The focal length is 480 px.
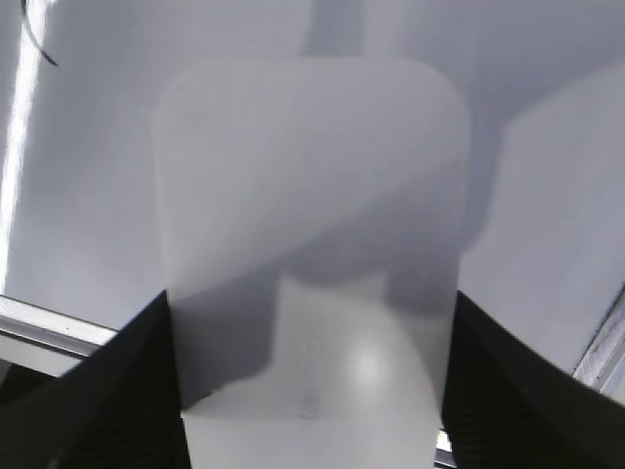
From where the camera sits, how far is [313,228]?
0.321ft

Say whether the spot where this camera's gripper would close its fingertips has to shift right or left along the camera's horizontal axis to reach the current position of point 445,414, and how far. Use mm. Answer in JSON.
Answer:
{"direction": "right", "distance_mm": 30}

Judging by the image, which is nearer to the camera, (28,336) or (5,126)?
(5,126)

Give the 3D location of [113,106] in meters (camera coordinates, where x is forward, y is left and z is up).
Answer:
(0.188, 0.078, 0.043)

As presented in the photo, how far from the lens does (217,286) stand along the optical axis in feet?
0.332

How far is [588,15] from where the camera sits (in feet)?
0.524

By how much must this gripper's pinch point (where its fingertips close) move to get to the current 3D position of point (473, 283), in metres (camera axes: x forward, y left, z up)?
(0.078, -0.067, -0.002)

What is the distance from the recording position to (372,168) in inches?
3.72

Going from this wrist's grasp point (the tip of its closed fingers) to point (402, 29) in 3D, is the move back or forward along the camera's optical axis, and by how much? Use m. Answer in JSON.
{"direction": "forward", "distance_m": 0.047}

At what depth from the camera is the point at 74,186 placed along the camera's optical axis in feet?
0.659

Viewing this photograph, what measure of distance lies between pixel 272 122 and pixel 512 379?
61 mm

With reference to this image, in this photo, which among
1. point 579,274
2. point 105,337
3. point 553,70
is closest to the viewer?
point 553,70

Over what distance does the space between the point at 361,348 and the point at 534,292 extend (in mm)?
121

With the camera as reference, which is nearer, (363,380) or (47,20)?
(363,380)

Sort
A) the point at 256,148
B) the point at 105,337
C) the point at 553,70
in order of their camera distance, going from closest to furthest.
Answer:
1. the point at 256,148
2. the point at 553,70
3. the point at 105,337

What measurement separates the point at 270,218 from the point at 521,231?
0.129 meters

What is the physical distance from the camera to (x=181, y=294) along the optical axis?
103 millimetres

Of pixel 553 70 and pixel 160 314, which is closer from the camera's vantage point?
pixel 160 314

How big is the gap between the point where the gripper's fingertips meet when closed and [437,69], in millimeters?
103

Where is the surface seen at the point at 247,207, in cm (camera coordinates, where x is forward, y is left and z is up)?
(9.7, 1.4, 0.2)

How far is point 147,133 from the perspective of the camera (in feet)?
0.623

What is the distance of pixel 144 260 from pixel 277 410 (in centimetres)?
12.0

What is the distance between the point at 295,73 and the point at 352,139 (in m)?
0.016

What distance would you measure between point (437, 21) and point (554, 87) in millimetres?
47

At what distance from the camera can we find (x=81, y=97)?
0.188m

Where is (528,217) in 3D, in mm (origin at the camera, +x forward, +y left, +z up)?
(187, -83, 0)

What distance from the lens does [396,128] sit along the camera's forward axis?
9.3cm
